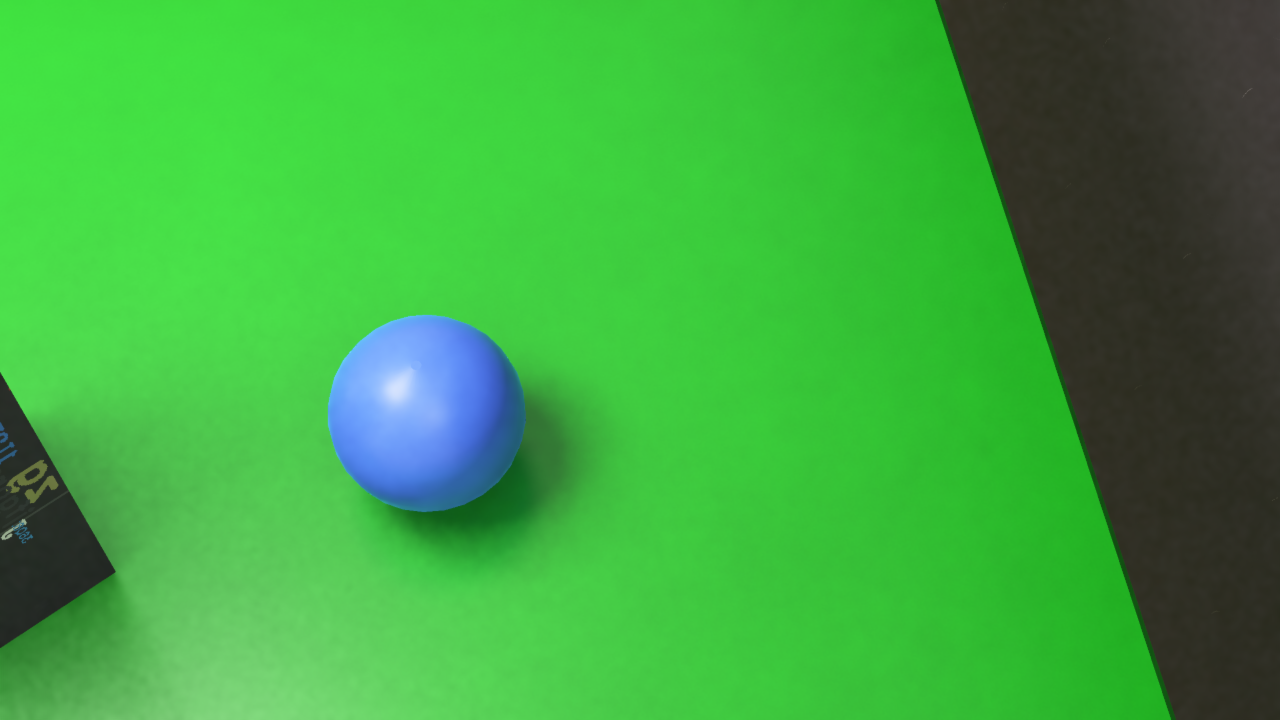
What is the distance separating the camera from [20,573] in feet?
1.964

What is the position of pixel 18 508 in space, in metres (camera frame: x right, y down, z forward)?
(-0.165, 0.040, 0.575)

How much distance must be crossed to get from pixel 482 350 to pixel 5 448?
134 millimetres

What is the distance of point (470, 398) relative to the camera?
59.9 cm

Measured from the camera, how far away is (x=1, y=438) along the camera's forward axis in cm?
54.7

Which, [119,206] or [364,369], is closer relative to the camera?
[364,369]

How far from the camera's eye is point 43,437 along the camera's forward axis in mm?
655

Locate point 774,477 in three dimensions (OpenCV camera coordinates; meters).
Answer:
(0.040, 0.035, 0.642)

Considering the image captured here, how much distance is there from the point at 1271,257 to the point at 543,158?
26.5 centimetres

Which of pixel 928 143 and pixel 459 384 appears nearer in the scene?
pixel 459 384

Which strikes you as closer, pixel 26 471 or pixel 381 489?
pixel 26 471

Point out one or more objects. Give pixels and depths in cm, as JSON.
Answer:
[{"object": "ball", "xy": [426, 413], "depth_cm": 59.5}]

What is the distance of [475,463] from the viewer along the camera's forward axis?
604mm

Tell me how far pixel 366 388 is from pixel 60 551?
0.097 metres

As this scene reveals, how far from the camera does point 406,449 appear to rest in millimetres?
597

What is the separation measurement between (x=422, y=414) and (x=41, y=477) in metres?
0.102

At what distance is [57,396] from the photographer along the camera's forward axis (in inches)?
26.05

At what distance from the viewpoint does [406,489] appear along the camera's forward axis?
605 millimetres
